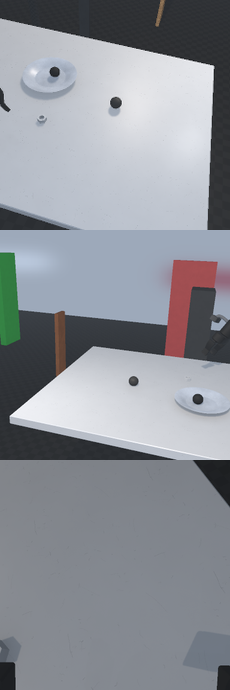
From where the picture was taken, the surface at (221,633) is about 21.6 cm away.
Depth comparison of the surface at (113,619) and the surface at (124,502): the farther is the surface at (124,502).
Relative to the surface at (186,651), the surface at (205,536) is further back by 3.6 cm.
